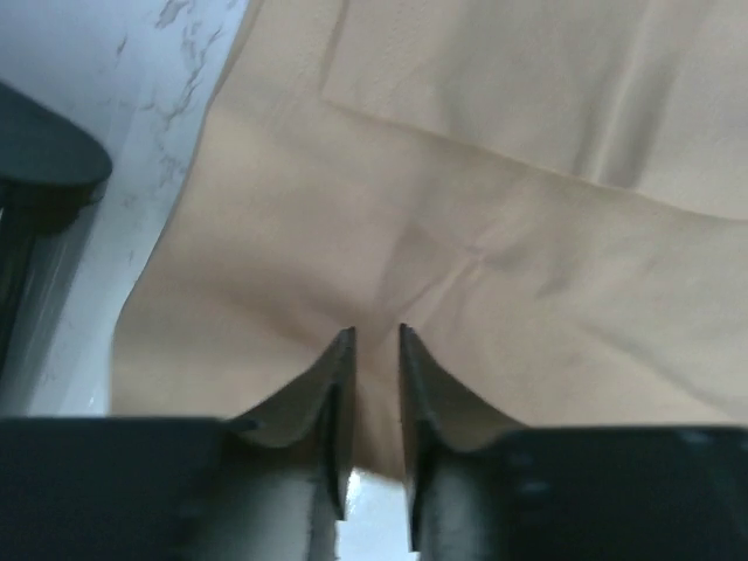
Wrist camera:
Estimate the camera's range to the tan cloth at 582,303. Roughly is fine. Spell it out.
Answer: eighteen centimetres
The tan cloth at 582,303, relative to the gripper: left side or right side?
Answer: right
